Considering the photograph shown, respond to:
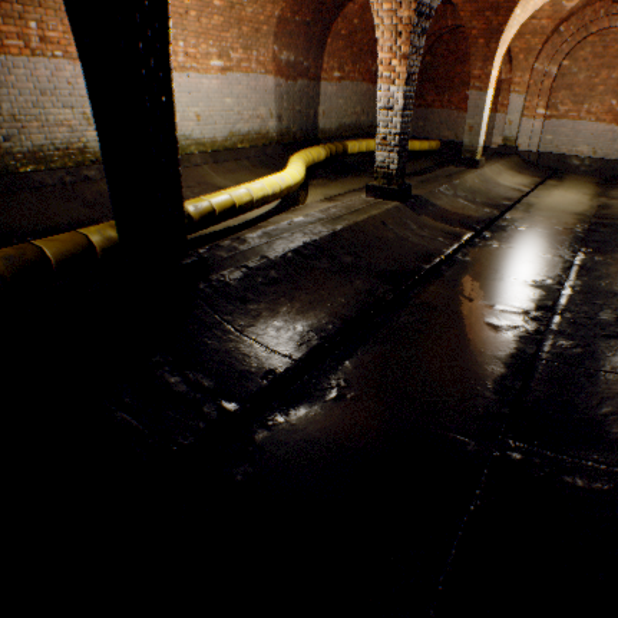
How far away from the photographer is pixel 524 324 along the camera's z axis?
191 inches

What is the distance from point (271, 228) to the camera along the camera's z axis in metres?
6.30

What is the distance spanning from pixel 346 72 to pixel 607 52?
7965 millimetres

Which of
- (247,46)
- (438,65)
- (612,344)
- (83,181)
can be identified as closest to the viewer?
(612,344)

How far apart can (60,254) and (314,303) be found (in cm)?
252

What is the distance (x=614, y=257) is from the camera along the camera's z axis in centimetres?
643

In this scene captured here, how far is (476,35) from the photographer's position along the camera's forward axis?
34.4 feet

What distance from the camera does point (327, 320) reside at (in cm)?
462

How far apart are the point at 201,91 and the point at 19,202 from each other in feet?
15.1

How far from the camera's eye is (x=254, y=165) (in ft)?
38.3

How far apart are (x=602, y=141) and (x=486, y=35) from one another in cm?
650

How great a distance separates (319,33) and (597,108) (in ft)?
29.4

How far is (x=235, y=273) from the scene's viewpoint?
4.84 metres

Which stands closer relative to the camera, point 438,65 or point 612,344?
point 612,344

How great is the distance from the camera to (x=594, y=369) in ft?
12.2

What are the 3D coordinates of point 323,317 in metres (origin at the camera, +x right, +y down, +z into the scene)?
(0.16, 0.09, 4.67)

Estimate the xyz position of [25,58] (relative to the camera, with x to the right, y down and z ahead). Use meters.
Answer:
(-4.25, -3.80, 7.62)

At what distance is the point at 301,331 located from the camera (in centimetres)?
440

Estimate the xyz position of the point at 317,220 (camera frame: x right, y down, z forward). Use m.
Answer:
(0.15, -1.30, 6.75)

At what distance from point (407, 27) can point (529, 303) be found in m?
4.56

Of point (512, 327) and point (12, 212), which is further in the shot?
point (12, 212)

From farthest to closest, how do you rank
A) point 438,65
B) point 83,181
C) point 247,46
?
1. point 438,65
2. point 247,46
3. point 83,181
